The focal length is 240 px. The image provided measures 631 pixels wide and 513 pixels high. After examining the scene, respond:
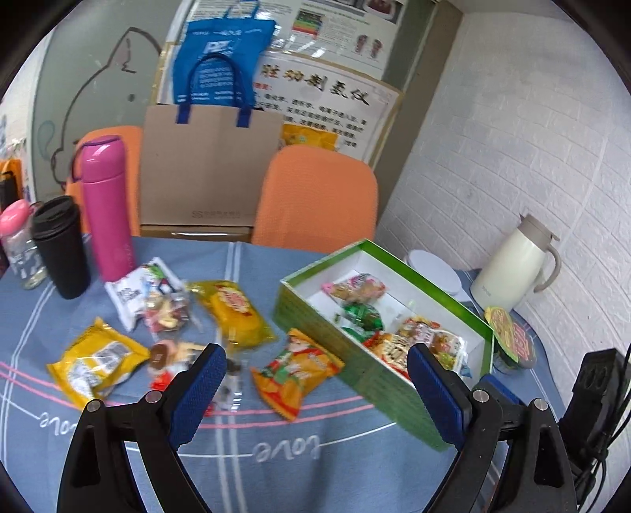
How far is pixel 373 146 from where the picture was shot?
2.951 ft

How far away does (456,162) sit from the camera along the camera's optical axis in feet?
2.229

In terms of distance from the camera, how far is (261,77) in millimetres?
627

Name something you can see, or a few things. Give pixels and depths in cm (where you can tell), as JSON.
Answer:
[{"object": "noodle bowl", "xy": [511, 339], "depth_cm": 33.6}, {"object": "cardboard box", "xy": [205, 170], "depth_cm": 58.8}, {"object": "clear bottle", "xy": [20, 245]}, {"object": "pink flask", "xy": [105, 205]}, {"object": "white round dish", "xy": [434, 268], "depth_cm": 46.8}, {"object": "black cup", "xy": [59, 247]}]

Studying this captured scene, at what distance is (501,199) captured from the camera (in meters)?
0.525

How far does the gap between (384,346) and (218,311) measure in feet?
0.609

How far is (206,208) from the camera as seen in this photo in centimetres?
65.6

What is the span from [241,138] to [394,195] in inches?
28.61

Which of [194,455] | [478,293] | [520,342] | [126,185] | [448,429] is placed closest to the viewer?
[448,429]

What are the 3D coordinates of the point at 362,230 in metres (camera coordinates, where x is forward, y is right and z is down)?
(0.718, 0.142, -0.144)

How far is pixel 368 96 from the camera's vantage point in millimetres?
724

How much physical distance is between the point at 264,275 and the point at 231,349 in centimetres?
14.5

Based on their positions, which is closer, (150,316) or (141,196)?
(150,316)

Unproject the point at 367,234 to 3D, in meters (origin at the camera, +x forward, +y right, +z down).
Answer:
(0.727, 0.159, -0.135)

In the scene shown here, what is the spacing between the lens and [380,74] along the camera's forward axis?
0.656 meters

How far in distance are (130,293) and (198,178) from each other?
0.492m

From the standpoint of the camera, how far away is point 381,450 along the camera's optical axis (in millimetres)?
201

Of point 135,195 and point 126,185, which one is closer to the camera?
point 126,185
